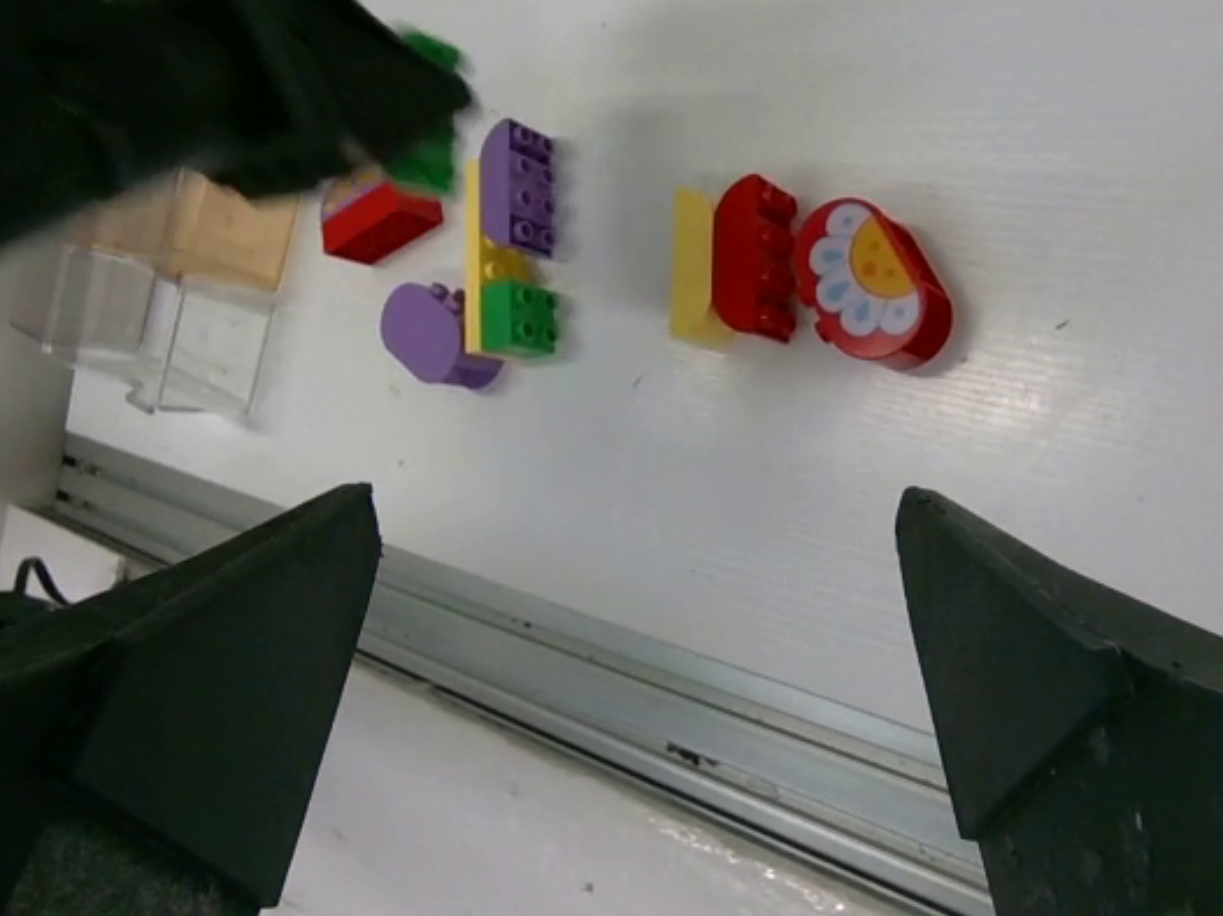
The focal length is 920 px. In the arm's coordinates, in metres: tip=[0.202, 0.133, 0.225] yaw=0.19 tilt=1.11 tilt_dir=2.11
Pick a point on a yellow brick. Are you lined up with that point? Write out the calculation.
Yellow brick: pixel (698, 326)
Where the gripper would land, going straight down: (999, 512)
Gap right in the image ~ -0.103 m
Gap up in the image ~ 0.073 m
Image right, in the arm's axes = (cos(yaw), sin(yaw)) = (cos(0.19), sin(0.19)) = (0.982, 0.189)
Image up, in the arm's axes = (-sin(yaw), cos(yaw)) = (-0.189, 0.982)
Move = gap right * image right + gap up * image up = -0.103 * (0.982, 0.189) + 0.073 * (-0.189, 0.982) = (-0.115, 0.052) m
Goal = tip + move = (0.202, 0.133) + (-0.115, 0.052) = (0.087, 0.185) m
Length of the move = sqrt((-0.115)**2 + 0.052**2) = 0.126 m
Lined up (within 0.02 m)? 0.126 >= 0.02, so no
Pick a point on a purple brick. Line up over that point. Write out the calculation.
Purple brick: pixel (517, 201)
Where the gripper would land, going straight down: (999, 512)
Gap right in the image ~ -0.203 m
Gap up in the image ~ 0.144 m
Image right, in the arm's axes = (cos(yaw), sin(yaw)) = (cos(0.19), sin(0.19)) = (0.982, 0.189)
Image up, in the arm's axes = (-sin(yaw), cos(yaw)) = (-0.189, 0.982)
Move = gap right * image right + gap up * image up = -0.203 * (0.982, 0.189) + 0.144 * (-0.189, 0.982) = (-0.227, 0.103) m
Goal = tip + move = (0.202, 0.133) + (-0.227, 0.103) = (-0.025, 0.236) m
Length of the move = sqrt((-0.227)**2 + 0.103**2) = 0.249 m
Lined up to begin with (within 0.02 m)? 0.249 >= 0.02, so no
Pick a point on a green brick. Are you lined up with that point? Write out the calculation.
Green brick: pixel (517, 310)
Where the gripper would land, going straight down: (999, 512)
Gap right in the image ~ -0.207 m
Gap up in the image ~ 0.094 m
Image right, in the arm's axes = (cos(yaw), sin(yaw)) = (cos(0.19), sin(0.19)) = (0.982, 0.189)
Image up, in the arm's axes = (-sin(yaw), cos(yaw)) = (-0.189, 0.982)
Move = gap right * image right + gap up * image up = -0.207 * (0.982, 0.189) + 0.094 * (-0.189, 0.982) = (-0.221, 0.053) m
Goal = tip + move = (0.202, 0.133) + (-0.221, 0.053) = (-0.019, 0.186) m
Length of the move = sqrt((-0.221)**2 + 0.053**2) = 0.227 m
Lined up (within 0.02 m)? 0.227 >= 0.02, so no
